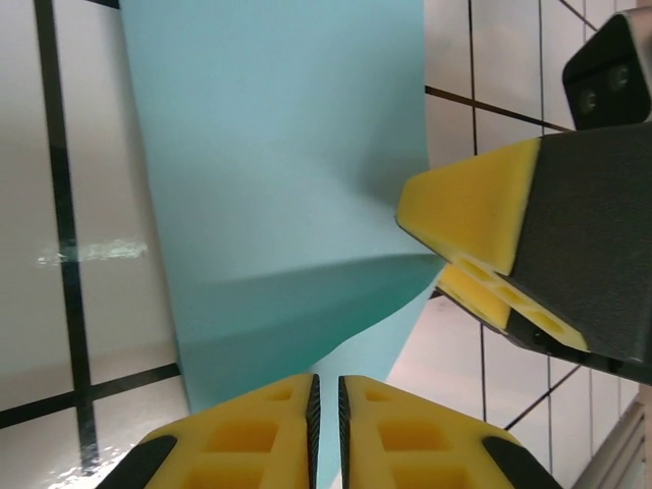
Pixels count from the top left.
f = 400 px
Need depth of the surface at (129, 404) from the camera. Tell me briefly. Seen from the camera, the surface at (129, 404) lies at a depth of 0.107 m.
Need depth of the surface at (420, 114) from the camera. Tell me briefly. Seen from the camera, the surface at (420, 114) lies at a depth of 0.191 m.
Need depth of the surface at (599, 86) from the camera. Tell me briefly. Seen from the camera, the surface at (599, 86) lies at a depth of 0.160 m.
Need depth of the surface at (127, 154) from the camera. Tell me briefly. Seen from the camera, the surface at (127, 154) lies at a depth of 0.106 m.
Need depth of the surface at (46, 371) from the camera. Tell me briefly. Seen from the camera, the surface at (46, 371) lies at a depth of 0.095 m.
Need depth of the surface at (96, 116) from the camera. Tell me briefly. Seen from the camera, the surface at (96, 116) lies at a depth of 0.101 m.
